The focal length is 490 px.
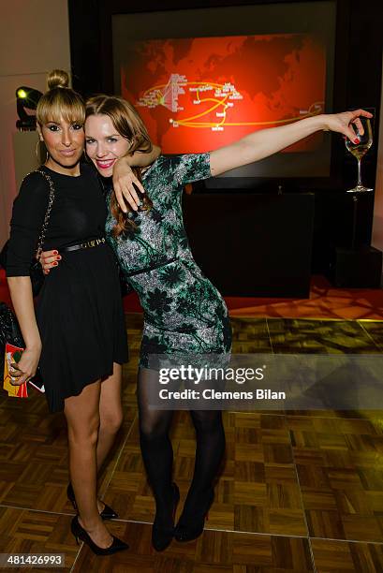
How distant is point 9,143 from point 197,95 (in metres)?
2.74

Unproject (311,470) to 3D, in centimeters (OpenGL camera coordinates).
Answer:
(53, -82, -220)

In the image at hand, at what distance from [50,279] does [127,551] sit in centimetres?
101

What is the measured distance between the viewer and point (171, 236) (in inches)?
59.6

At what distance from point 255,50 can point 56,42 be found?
2602mm

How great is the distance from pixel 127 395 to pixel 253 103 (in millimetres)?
4328

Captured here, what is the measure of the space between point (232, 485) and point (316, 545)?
17.4 inches

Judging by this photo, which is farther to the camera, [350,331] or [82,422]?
[350,331]

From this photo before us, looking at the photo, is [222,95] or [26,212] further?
[222,95]

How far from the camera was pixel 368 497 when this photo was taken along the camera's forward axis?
6.61 feet

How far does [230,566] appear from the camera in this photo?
5.47 ft

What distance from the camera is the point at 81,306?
1.49 m

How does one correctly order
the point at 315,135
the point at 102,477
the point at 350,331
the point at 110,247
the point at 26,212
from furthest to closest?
the point at 315,135 → the point at 350,331 → the point at 102,477 → the point at 110,247 → the point at 26,212

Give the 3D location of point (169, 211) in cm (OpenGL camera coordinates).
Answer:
(-7, 23, -151)

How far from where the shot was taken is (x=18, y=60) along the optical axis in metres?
6.55

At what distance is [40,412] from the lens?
2.72 m

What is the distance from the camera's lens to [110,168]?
151 centimetres

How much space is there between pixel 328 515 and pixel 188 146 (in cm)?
508

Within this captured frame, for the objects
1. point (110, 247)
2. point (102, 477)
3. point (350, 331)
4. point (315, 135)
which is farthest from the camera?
point (315, 135)

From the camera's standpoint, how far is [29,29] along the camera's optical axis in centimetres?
648

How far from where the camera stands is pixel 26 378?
1.43 m

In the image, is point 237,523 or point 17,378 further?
point 237,523

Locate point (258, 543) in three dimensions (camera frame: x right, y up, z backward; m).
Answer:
(0.24, -0.92, -1.77)
